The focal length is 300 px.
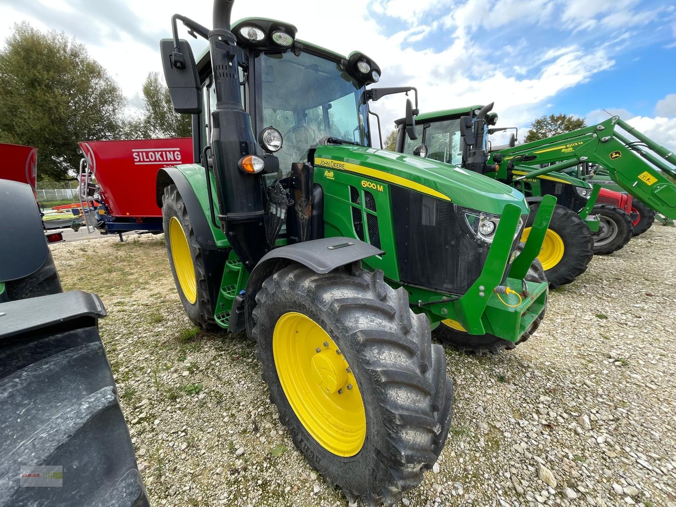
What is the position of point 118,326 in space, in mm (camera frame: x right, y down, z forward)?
(-2460, 817, 3387)

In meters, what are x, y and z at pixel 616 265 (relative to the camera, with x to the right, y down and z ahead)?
(5.11, 0.23, 5.54)

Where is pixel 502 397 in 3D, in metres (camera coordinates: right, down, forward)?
(1.22, 1.07, 2.24)

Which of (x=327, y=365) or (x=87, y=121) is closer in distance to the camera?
(x=327, y=365)

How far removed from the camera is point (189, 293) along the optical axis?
325 cm

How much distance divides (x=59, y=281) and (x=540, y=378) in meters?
3.46

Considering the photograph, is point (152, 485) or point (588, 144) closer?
point (152, 485)

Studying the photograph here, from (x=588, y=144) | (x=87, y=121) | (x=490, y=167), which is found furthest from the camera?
(x=87, y=121)

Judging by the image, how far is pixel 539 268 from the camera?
8.14 ft

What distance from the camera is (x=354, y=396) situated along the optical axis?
1.68 meters

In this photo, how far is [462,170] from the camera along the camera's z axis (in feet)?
6.58

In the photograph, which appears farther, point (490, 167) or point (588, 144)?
point (490, 167)

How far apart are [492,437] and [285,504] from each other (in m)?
1.30

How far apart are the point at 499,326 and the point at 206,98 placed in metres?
2.99

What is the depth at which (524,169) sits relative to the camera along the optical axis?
5836mm

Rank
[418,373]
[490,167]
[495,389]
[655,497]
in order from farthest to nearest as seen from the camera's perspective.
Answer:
[490,167] > [495,389] > [655,497] > [418,373]

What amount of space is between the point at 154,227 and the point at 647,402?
8.27 meters

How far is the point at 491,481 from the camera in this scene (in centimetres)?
165

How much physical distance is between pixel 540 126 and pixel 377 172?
2672 centimetres

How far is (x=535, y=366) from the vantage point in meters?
2.60

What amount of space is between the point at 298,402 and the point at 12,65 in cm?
2612

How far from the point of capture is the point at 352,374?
1.55 meters

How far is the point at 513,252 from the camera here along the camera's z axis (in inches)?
76.7
